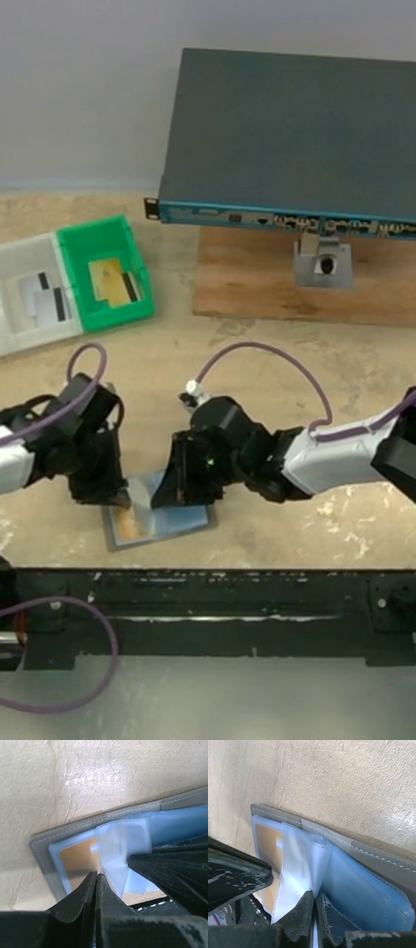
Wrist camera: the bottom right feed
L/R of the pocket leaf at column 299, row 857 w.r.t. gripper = left
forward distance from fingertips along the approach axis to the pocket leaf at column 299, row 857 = 1.7 cm
